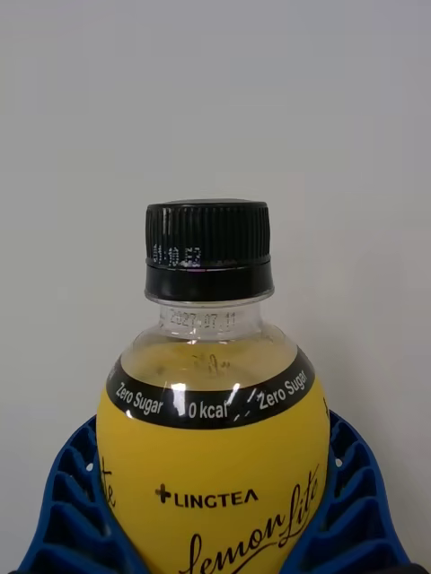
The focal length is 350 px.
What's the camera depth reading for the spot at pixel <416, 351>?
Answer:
I'd estimate 0.175 metres.
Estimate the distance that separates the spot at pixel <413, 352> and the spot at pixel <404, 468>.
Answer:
They're about 0.061 metres apart.
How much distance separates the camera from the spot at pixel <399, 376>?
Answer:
Around 0.178 metres.
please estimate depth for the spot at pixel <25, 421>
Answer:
Depth: 0.232 metres.
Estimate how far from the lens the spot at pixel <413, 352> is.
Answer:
Estimated at 0.175 metres.
